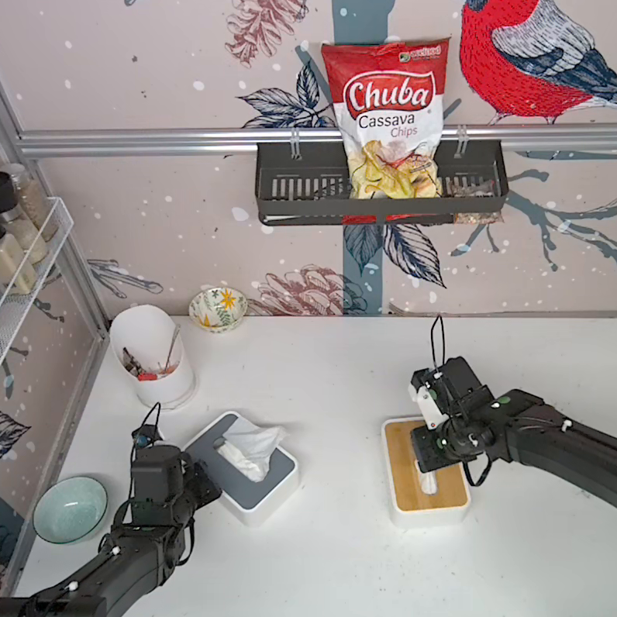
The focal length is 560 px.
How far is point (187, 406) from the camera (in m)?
1.079
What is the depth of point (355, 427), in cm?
102.8
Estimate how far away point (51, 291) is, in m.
1.093
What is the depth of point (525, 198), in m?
1.083
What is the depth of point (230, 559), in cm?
91.5
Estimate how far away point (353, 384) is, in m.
1.109
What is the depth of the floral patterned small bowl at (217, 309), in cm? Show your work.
Physical size: about 12.1 cm
Edges: (188, 309), (246, 309)
Size in pixels = 246 - 188 = 58 px
Depth = focal length * physical size / size in pixels = 560 * 12.1 / 58 = 116.8 cm
